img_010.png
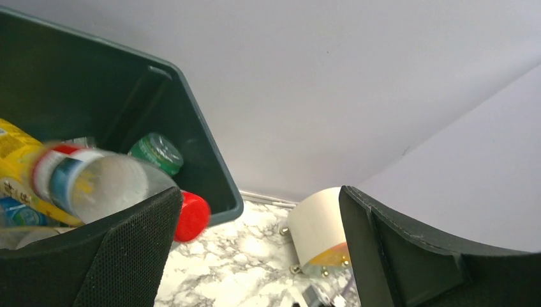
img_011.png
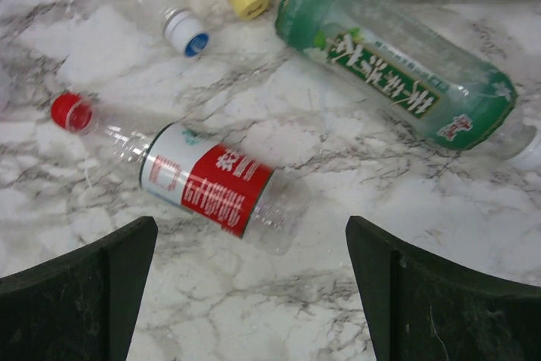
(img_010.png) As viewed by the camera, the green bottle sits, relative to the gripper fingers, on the left.
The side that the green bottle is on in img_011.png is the right.
